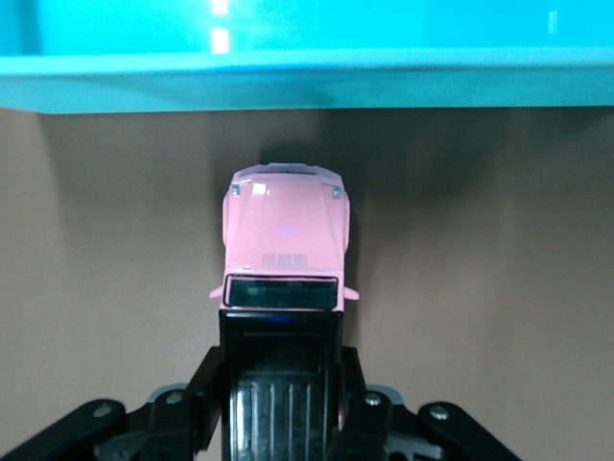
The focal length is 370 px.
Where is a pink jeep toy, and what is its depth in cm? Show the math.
Location: (286, 210)
Opposite edges: (284, 307), (287, 164)
Apparent span = √((287 - 284)² + (307 - 164)²) = 143 px
Real span ≈ 6.0 cm
Distance from the camera = focal length · real span / apparent span = 370 · 6.0 / 143 = 15.5 cm
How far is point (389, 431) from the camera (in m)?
0.104
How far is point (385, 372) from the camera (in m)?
0.199
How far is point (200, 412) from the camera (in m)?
0.120
